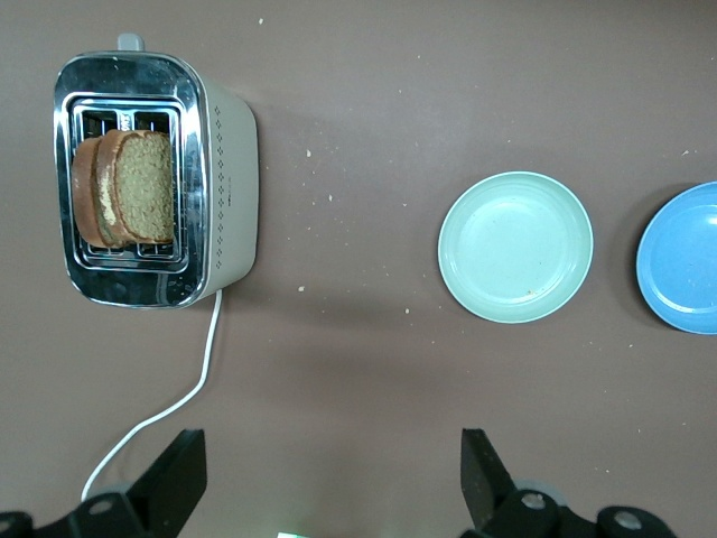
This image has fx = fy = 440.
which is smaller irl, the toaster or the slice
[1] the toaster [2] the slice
2
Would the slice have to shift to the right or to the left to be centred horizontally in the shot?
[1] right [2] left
1
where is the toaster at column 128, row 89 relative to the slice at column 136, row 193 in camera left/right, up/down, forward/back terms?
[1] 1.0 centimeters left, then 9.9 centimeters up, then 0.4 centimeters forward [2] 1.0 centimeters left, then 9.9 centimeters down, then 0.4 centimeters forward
1
